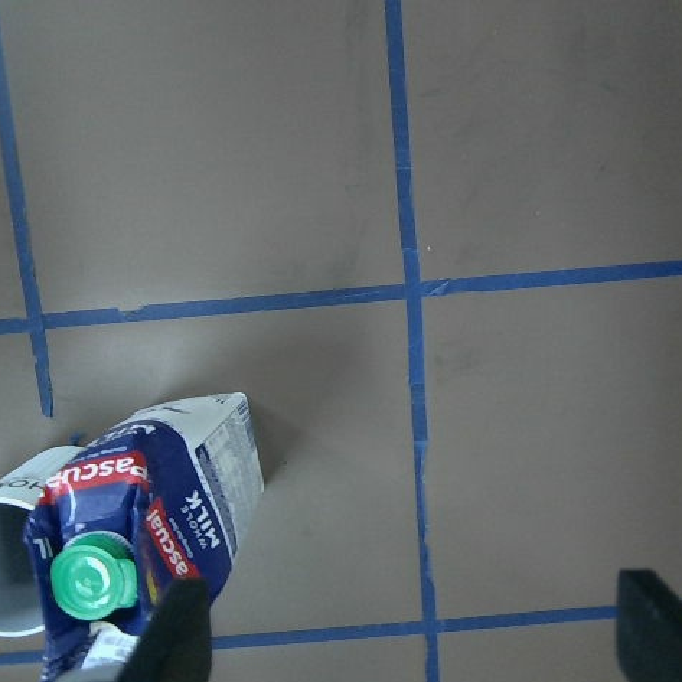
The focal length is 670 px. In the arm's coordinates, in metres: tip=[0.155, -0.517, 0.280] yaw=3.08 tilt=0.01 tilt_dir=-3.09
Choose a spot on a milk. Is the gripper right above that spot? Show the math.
Milk: pixel (147, 521)
Going straight down, the gripper lands at: (375, 387)
Error right in the image: about -0.099 m
Error up in the image: about -0.024 m
Image right, in the arm's axes = (cos(yaw), sin(yaw)) = (cos(3.08), sin(3.08)) = (-0.998, 0.062)
Image up, in the arm's axes = (-sin(yaw), cos(yaw)) = (-0.062, -0.998)
Move = error right * image right + error up * image up = -0.099 * (-0.998, 0.062) + (-0.024) * (-0.062, -0.998) = (0.100, 0.018) m
New position = tip + move = (0.155, -0.517) + (0.100, 0.018) = (0.255, -0.499) m
Distance to move = sqrt(0.100^2 + 0.018^2) = 0.102 m
Lined up (within 0.02 m)? 0.102 >= 0.02, so no
